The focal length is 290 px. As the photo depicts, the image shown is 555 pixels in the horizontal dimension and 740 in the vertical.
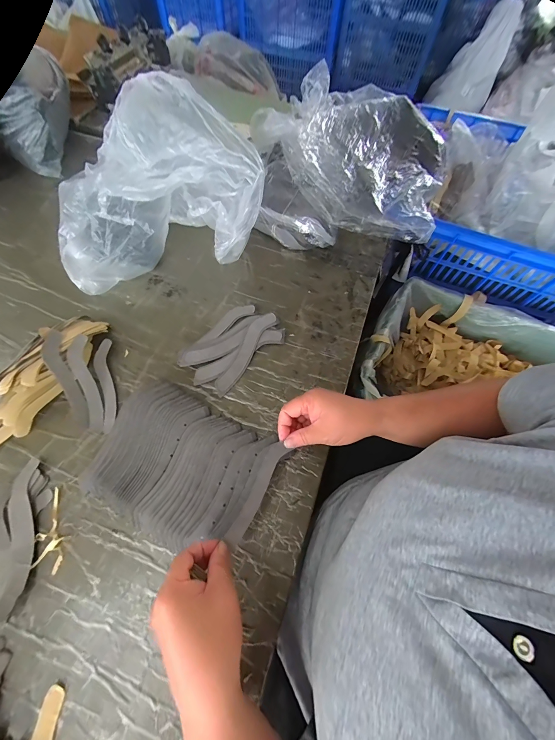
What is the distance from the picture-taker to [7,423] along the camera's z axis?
0.389 m

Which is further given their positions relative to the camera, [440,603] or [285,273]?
[285,273]

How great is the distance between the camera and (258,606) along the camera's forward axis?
1.069ft

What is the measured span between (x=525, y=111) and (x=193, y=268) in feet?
5.909

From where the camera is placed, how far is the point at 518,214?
0.632 metres

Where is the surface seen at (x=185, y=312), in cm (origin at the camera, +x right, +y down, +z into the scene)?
(-15.8, -9.8, 49.7)

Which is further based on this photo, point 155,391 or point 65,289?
point 65,289

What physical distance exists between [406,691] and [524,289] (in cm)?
73.3

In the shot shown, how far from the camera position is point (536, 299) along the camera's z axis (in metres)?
0.633

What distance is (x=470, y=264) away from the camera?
0.628m

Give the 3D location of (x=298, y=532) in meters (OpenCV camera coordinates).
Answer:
(0.026, 0.201, 0.358)

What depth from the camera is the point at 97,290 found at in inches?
18.96

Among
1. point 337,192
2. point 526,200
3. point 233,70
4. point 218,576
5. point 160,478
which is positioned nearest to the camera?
point 218,576

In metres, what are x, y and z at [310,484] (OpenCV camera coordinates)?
(0.044, 0.151, 0.382)

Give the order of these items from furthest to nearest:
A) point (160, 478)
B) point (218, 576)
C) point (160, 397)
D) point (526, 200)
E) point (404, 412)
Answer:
1. point (526, 200)
2. point (160, 397)
3. point (160, 478)
4. point (404, 412)
5. point (218, 576)

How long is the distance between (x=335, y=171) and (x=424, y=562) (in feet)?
1.786

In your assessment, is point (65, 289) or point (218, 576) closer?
point (218, 576)

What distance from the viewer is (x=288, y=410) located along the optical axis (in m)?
0.355

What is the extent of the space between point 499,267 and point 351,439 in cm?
55.1

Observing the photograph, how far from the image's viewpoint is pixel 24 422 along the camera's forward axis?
39.9 centimetres

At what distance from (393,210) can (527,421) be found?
1.185ft

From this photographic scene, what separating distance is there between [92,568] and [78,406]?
0.675 feet

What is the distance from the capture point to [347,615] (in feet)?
0.743
